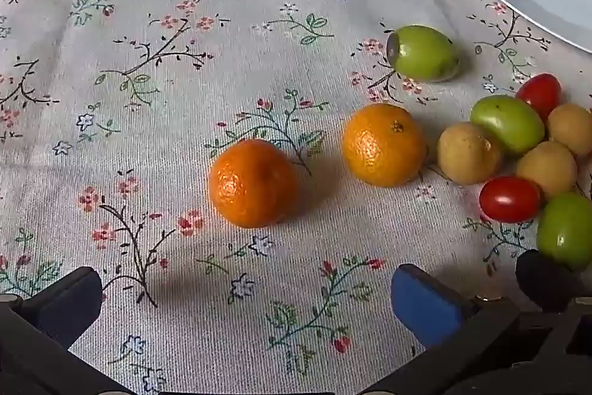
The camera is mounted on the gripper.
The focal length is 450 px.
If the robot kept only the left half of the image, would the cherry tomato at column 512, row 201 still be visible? no
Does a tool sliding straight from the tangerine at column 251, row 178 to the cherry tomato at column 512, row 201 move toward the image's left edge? no
